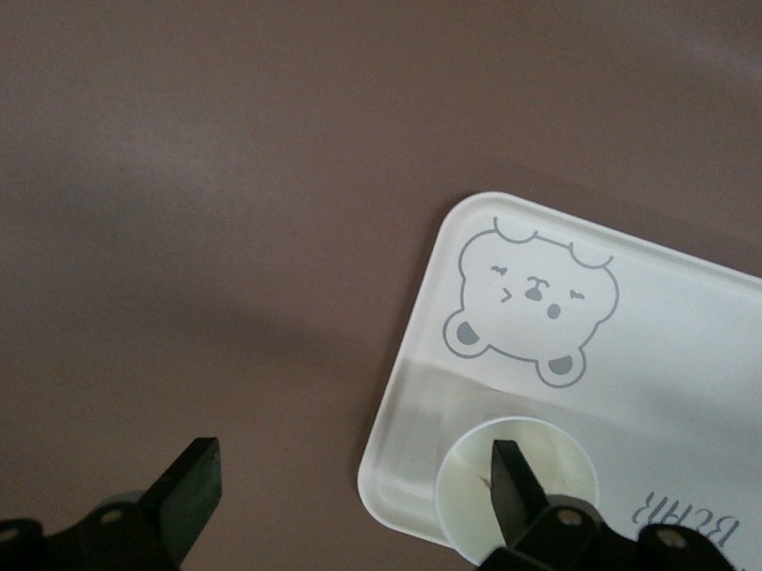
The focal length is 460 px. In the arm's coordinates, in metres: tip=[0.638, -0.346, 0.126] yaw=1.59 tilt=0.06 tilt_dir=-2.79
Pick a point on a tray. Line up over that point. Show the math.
Tray: at (666, 322)
Going straight down, the gripper lands at: (373, 380)
Gap right in the image: about 0.186 m
Gap up in the image: about 0.034 m
Image right, in the arm's axes = (cos(yaw), sin(yaw)) = (cos(1.59), sin(1.59)) = (-0.019, 1.000)
Image up, in the arm's axes = (-sin(yaw), cos(yaw)) = (-1.000, -0.019)
Move = gap right * image right + gap up * image up = 0.186 * (-0.019, 1.000) + 0.034 * (-1.000, -0.019) = (-0.038, 0.185) m
New position = tip + move = (0.638, -0.346) + (-0.038, 0.185) = (0.600, -0.161) m
Length of the move = sqrt((-0.038)^2 + 0.185^2) = 0.189 m
Lined up already (within 0.02 m)? 0.189 >= 0.02, so no
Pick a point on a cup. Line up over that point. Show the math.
Cup: at (541, 457)
Going straight down, the gripper lands at: (373, 380)
Gap right in the image: about 0.099 m
Gap up in the image: about -0.041 m
Image right, in the arm's axes = (cos(yaw), sin(yaw)) = (cos(1.59), sin(1.59)) = (-0.019, 1.000)
Image up, in the arm's axes = (-sin(yaw), cos(yaw)) = (-1.000, -0.019)
Move = gap right * image right + gap up * image up = 0.099 * (-0.019, 1.000) + (-0.041) * (-1.000, -0.019) = (0.039, 0.100) m
New position = tip + move = (0.638, -0.346) + (0.039, 0.100) = (0.677, -0.246) m
Length of the move = sqrt(0.039^2 + 0.100^2) = 0.107 m
Lined up already (within 0.02 m)? 0.107 >= 0.02, so no
